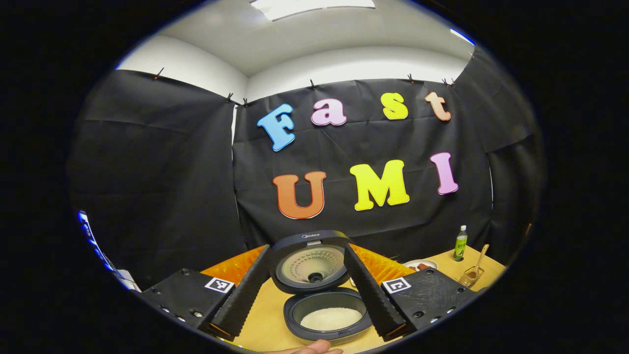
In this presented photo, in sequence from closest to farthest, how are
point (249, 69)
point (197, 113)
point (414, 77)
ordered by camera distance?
1. point (197, 113)
2. point (414, 77)
3. point (249, 69)

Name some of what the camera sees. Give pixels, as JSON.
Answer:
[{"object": "rice cooker", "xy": [328, 322]}]

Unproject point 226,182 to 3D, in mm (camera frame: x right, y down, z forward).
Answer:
(-546, 15, 876)

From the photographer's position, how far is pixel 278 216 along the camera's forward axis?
932mm

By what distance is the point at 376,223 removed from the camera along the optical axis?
2.829 feet

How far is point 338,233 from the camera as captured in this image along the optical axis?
32.1 centimetres

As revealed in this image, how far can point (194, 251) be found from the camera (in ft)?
1.876

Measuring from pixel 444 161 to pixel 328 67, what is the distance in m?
1.644

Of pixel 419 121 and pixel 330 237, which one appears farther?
pixel 419 121

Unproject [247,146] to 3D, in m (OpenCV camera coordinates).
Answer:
(-0.457, -0.268, 1.005)

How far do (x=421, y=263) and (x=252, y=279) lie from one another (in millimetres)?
881

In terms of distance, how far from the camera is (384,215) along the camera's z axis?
86.4 centimetres

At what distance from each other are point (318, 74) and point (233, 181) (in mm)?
1546

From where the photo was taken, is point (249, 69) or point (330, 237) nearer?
point (330, 237)

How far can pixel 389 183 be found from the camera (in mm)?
878

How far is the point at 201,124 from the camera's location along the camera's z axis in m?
0.732

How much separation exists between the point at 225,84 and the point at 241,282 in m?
2.098

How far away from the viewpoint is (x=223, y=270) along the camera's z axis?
8.5 cm
